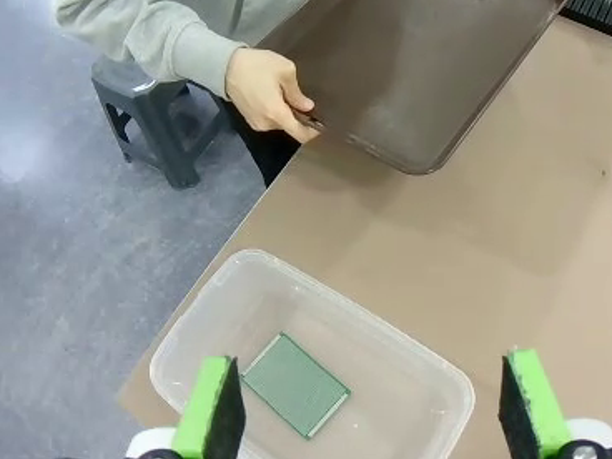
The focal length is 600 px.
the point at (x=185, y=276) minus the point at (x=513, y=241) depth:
3.4 ft
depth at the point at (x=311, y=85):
2.4 ft
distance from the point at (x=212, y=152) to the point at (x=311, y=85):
4.3 ft
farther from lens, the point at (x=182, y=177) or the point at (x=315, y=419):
the point at (x=182, y=177)
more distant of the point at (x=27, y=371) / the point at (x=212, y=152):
the point at (x=212, y=152)
